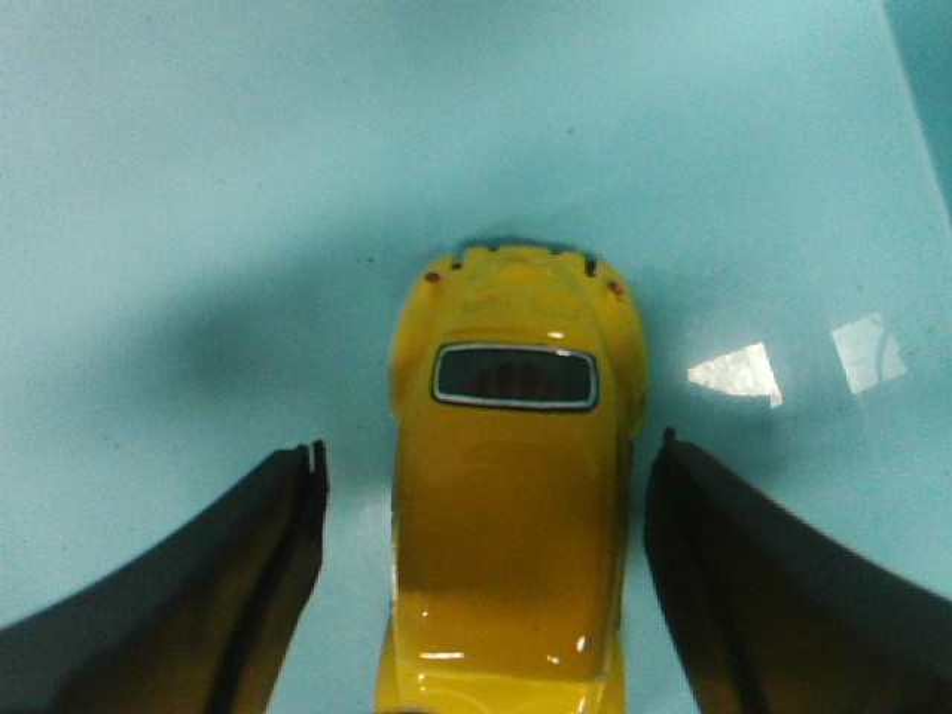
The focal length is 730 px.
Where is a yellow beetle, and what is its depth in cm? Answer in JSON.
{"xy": [521, 365], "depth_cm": 11.9}
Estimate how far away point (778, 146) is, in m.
0.144
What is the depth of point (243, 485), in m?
0.103
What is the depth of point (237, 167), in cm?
15.3
